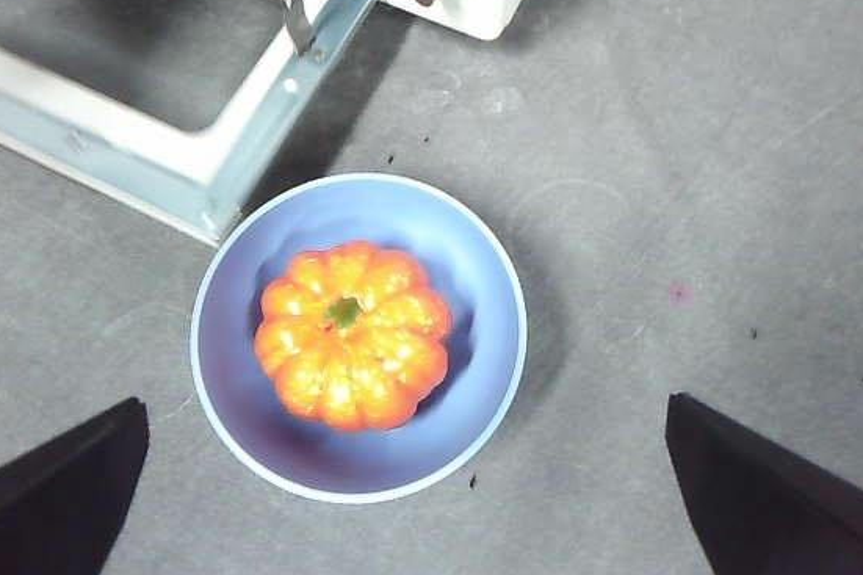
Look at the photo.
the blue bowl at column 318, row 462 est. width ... 13.4 cm
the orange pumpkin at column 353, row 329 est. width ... 7.6 cm
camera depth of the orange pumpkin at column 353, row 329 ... 28.3 cm
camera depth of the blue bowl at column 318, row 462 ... 29.0 cm
